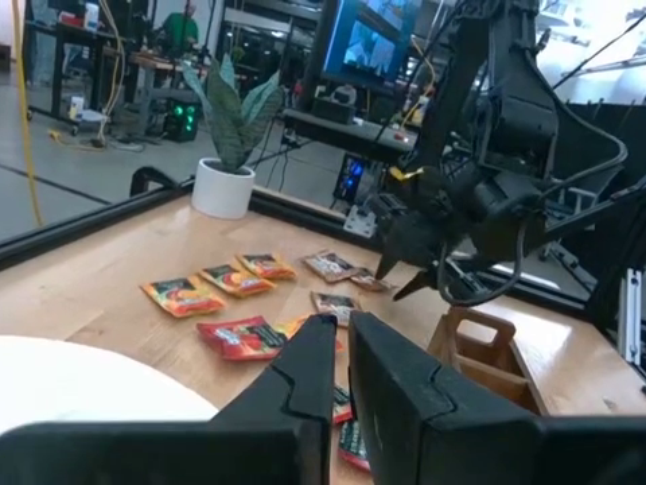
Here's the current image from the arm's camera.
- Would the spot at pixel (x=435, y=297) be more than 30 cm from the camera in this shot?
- yep
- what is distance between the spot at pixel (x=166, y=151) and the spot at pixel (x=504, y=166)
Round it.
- 442 cm
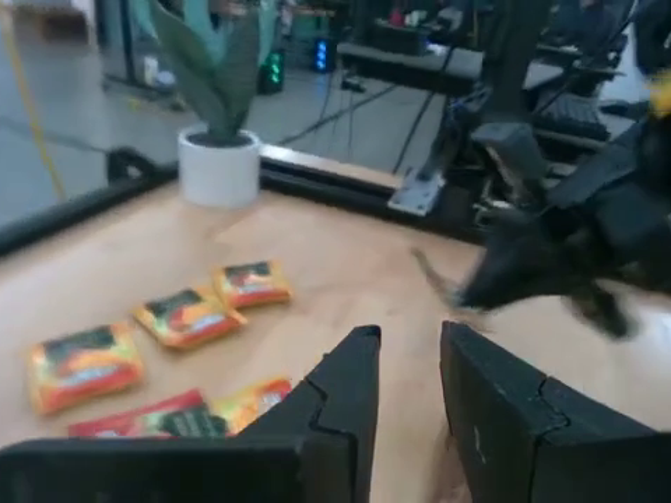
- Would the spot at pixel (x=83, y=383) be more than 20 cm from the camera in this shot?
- yep
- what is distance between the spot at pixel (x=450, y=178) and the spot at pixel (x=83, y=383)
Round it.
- 44 cm
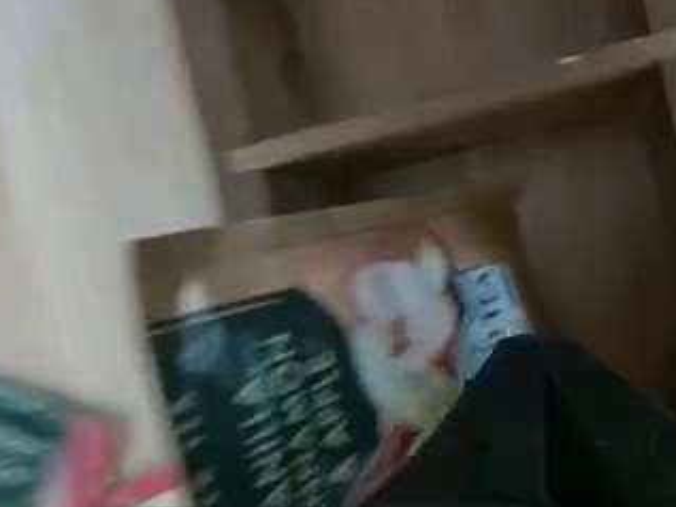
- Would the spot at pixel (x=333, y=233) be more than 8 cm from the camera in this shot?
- yep
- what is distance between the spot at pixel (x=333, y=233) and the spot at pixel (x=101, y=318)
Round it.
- 8 cm
